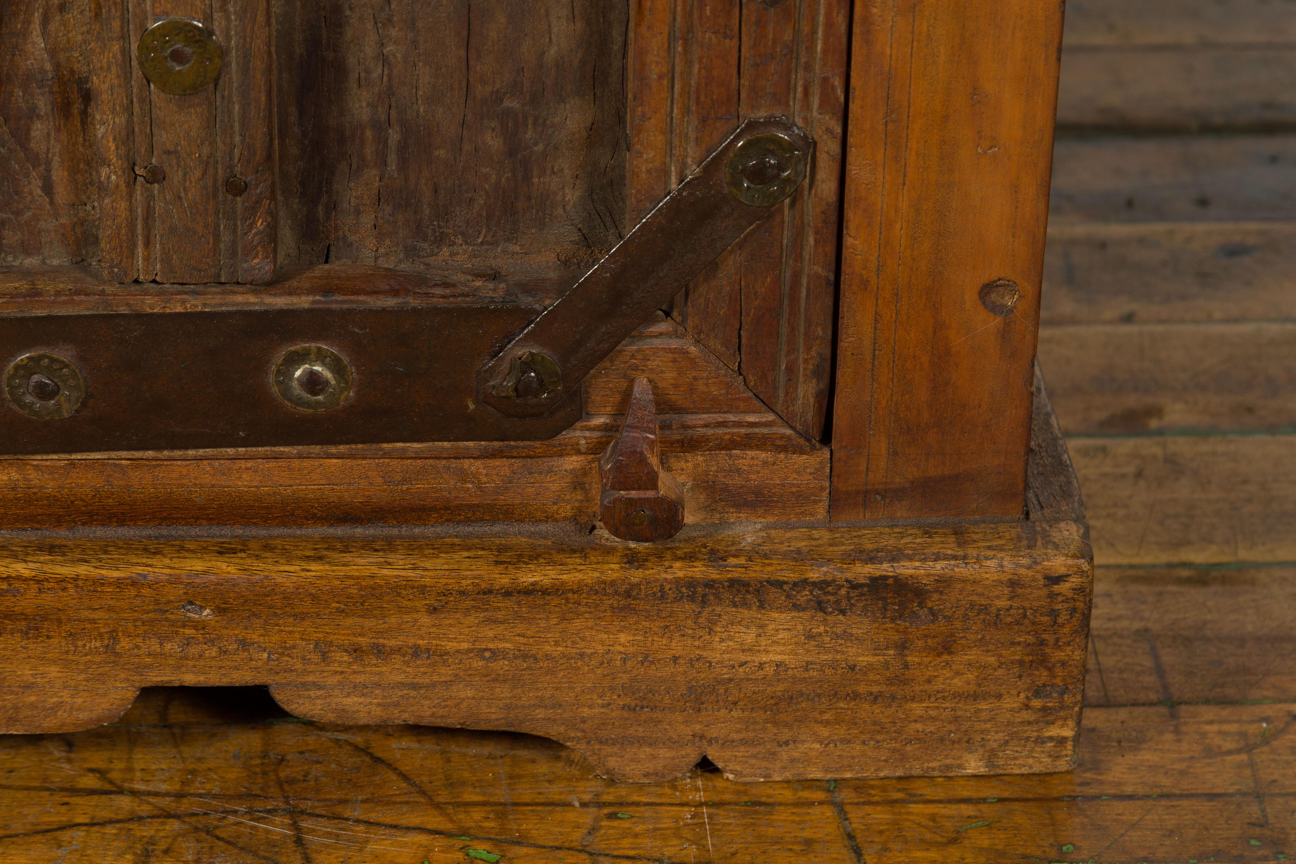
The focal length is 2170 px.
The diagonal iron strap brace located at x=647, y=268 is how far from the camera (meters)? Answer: Close to 0.913 m.
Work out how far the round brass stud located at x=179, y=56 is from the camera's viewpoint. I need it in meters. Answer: I'd estimate 0.882 m.
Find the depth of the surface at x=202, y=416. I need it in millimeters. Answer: Maybe 934 mm.
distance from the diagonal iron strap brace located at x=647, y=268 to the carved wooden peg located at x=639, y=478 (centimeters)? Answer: approx 8.9 cm
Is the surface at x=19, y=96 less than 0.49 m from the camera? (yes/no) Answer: No
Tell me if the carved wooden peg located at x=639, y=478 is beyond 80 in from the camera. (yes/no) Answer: No
